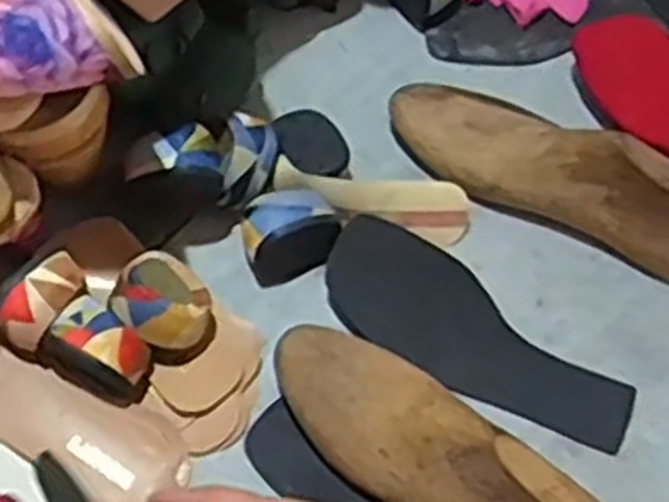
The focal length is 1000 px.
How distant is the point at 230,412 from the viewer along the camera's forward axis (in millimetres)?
620

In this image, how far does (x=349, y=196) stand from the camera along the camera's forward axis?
67.2cm

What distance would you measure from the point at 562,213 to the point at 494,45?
16.0 cm

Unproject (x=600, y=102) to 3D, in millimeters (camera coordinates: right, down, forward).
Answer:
(184, -104, 722)

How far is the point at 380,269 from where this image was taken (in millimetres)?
660

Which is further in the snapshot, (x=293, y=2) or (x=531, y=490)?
(x=293, y=2)

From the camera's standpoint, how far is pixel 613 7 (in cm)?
78.6

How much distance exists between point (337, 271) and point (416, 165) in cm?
11.1

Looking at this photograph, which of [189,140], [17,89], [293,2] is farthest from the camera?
[293,2]

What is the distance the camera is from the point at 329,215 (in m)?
0.641

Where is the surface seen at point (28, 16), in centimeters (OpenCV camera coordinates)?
(-15.5, -11.8, 49.4)

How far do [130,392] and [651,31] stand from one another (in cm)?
44.5

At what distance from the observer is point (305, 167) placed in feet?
2.198

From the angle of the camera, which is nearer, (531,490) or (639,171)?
(531,490)

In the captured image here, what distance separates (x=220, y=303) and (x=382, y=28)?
10.30 inches

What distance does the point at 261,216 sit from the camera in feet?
2.116

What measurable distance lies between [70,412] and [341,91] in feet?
1.004

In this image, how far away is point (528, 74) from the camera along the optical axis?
75.4 centimetres

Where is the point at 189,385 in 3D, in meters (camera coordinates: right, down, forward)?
(-0.092, 0.084, 0.625)

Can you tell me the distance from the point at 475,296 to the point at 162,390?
212mm

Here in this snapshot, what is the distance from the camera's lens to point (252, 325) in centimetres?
64.7

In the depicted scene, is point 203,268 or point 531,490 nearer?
point 531,490

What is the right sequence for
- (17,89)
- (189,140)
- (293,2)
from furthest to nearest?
(293,2), (189,140), (17,89)
